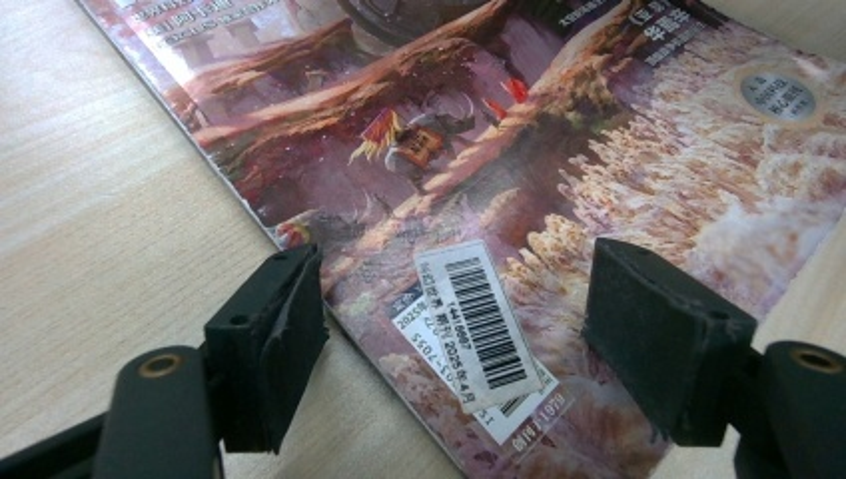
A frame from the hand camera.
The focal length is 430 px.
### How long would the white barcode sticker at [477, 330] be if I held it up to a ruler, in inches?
Approx. 1.6 inches

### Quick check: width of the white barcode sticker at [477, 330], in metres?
Approx. 0.020 metres

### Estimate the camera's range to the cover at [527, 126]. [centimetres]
Approx. 14.2 centimetres

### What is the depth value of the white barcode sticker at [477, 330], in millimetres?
Approx. 109 millimetres

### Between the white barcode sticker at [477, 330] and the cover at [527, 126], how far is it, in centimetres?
Approx. 7.1 centimetres

